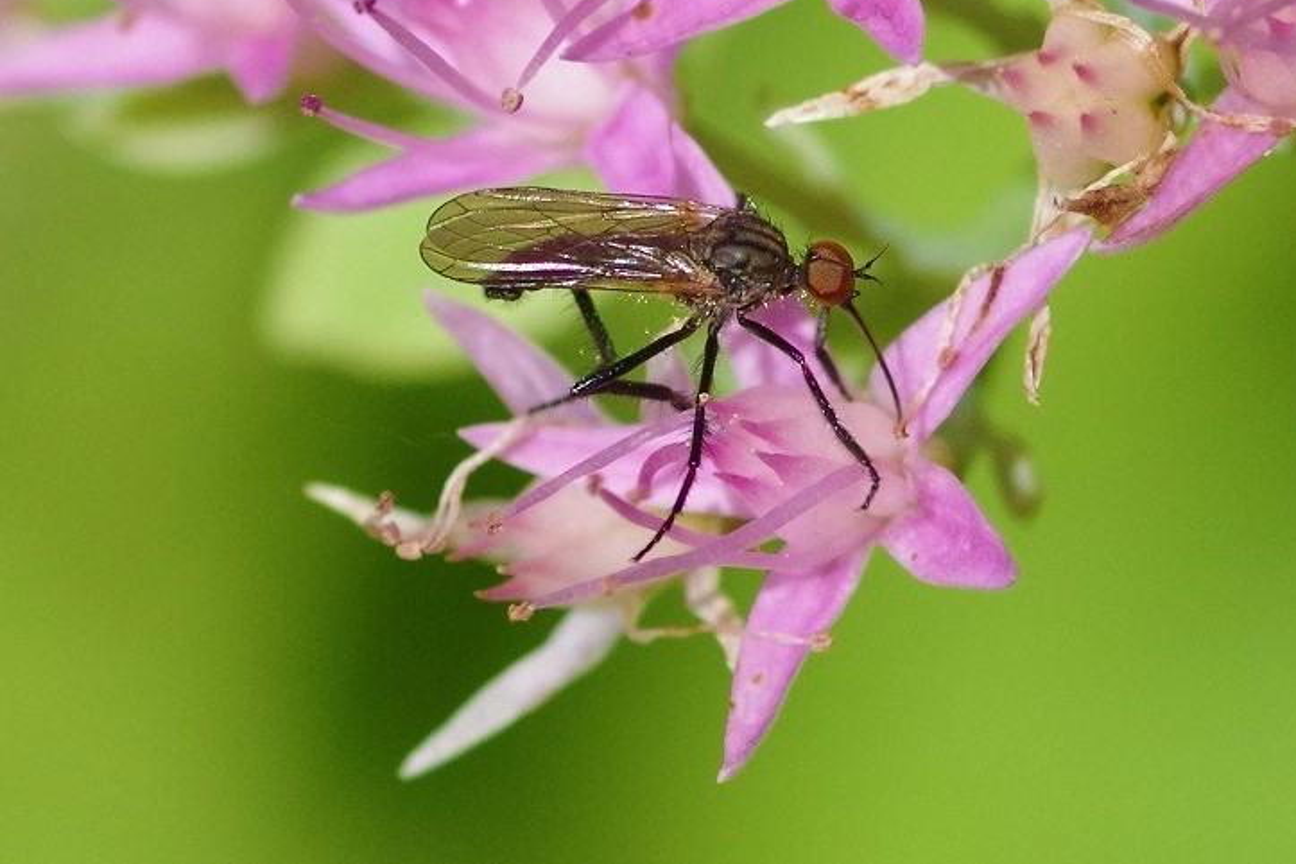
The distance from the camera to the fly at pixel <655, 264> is 3.1 inches.
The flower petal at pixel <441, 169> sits 3.1 inches from the camera.
